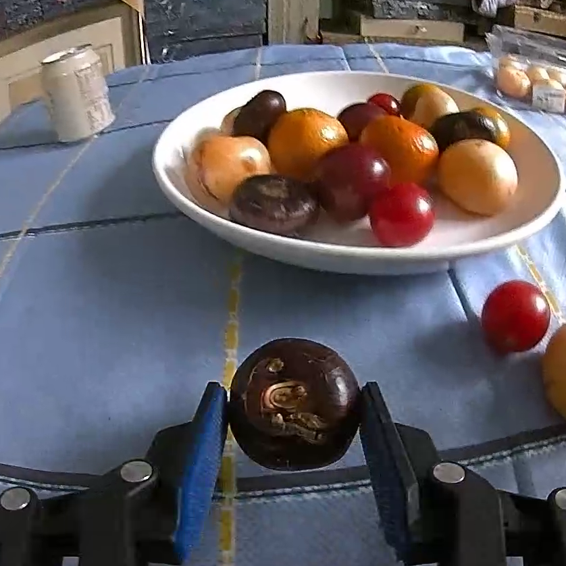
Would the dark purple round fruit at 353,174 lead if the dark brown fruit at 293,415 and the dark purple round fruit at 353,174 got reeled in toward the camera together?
no
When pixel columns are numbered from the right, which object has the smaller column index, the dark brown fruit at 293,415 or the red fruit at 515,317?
the red fruit
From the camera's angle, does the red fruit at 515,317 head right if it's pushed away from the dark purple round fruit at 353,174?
yes
